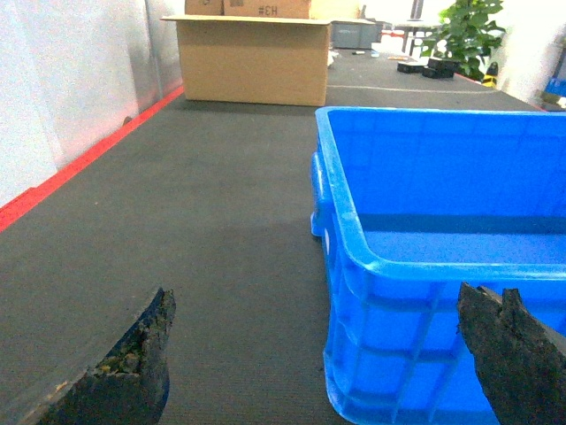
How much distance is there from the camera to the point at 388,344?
23.5cm

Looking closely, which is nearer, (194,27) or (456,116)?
(456,116)

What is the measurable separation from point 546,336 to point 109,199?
2.066ft

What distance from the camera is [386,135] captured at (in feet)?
1.559

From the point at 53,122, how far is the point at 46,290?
0.437 m

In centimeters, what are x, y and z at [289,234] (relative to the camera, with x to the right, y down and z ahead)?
(-0.2, 1.9, 51.1)

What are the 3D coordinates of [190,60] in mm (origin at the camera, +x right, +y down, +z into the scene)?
(-303, -484, 1074)

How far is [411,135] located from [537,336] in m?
0.437

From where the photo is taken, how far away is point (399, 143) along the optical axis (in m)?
0.481

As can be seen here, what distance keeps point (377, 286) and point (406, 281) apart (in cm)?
2.1

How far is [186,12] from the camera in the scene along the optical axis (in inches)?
41.10

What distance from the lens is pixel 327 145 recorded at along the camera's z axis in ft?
1.166

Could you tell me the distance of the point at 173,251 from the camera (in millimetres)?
472

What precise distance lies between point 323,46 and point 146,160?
62.9 centimetres

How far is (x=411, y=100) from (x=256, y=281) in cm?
107.6

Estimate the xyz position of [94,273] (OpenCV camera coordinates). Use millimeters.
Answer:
(-238, 63, 431)

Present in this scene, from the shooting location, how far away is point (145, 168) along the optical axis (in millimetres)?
701

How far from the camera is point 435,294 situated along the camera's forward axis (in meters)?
0.204

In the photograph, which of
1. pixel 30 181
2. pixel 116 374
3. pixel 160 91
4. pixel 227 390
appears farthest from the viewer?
pixel 160 91

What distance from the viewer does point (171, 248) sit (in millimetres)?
476

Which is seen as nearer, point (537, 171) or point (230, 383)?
point (230, 383)

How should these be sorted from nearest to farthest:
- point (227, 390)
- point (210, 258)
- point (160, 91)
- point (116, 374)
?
point (116, 374), point (227, 390), point (210, 258), point (160, 91)

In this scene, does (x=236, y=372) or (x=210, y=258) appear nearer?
(x=236, y=372)
